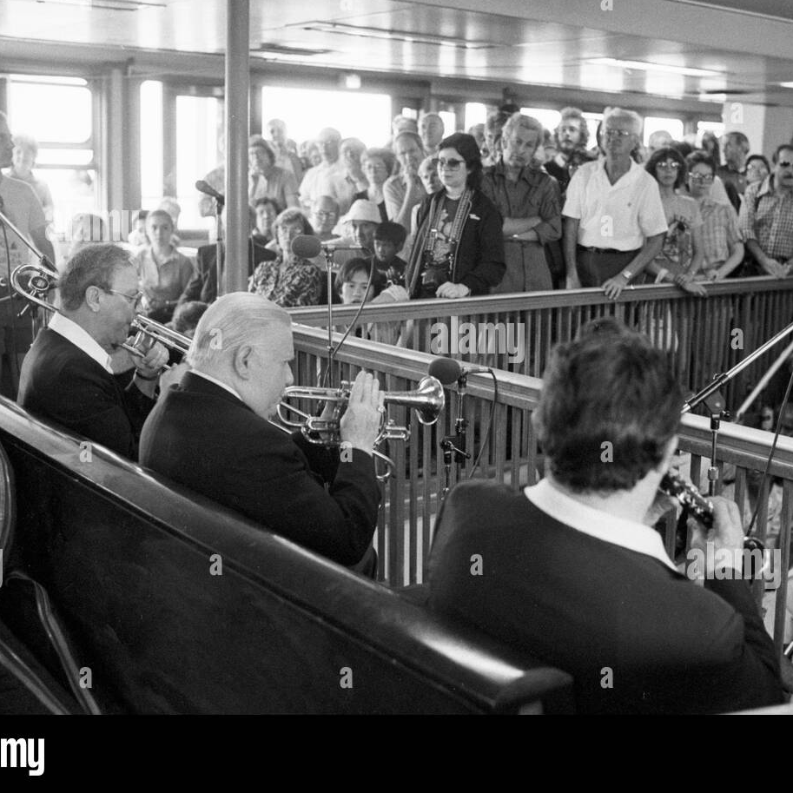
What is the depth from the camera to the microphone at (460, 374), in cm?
310.9
